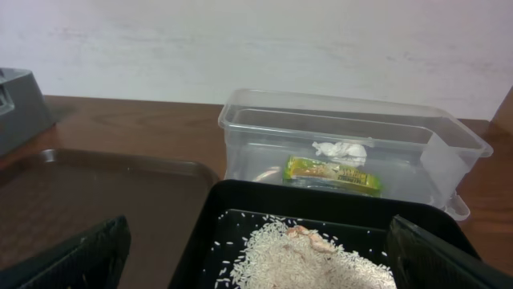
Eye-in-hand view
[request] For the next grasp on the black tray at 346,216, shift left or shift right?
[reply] right
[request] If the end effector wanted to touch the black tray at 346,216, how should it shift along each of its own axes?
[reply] 10.9 cm right, 13.6 cm down, 17.4 cm forward
